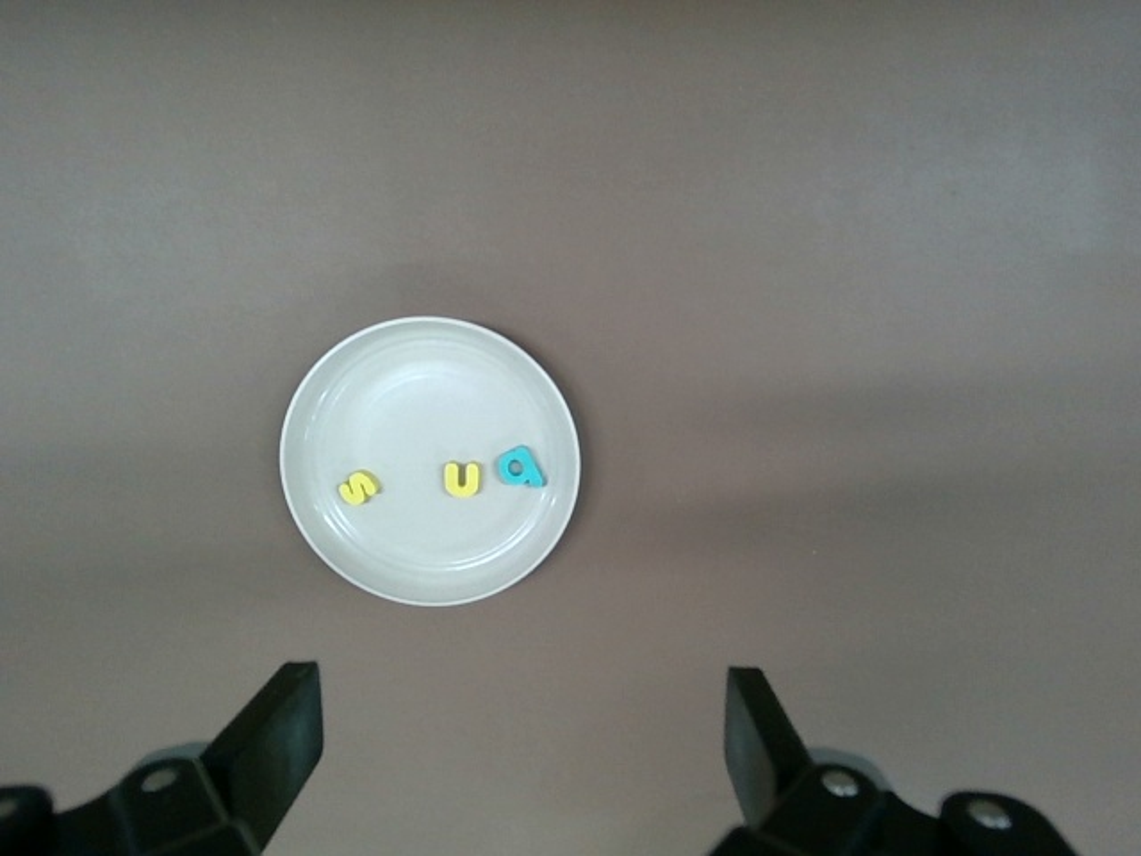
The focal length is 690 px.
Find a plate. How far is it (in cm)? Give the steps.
Pixel: (430, 441)
Opposite edges: (280, 461), (580, 461)
Size in the image = 580 - 280 = 300 px
Real size ~ 19.9 cm
Distance = focal length * real size / size in the image = 690 * 19.9 / 300 = 45.8 cm
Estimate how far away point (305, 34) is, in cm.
43.1
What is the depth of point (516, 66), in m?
0.44
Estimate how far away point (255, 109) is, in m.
0.44
